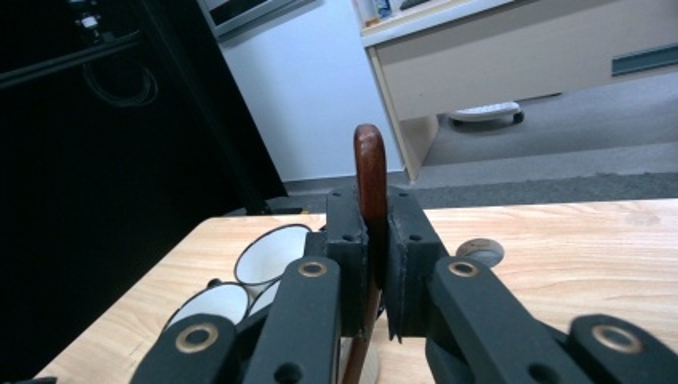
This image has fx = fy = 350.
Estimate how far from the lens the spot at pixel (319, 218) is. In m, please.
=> Roughly 0.558 m.
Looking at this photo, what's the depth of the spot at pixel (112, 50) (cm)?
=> Roughly 131.6 cm.
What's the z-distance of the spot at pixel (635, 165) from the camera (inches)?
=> Roughly 47.6 in.
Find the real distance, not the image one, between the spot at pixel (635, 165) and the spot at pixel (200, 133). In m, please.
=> Roughly 1.731 m.
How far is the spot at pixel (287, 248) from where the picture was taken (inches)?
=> Roughly 14.8 in.
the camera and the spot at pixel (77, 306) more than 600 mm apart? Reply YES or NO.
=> YES.
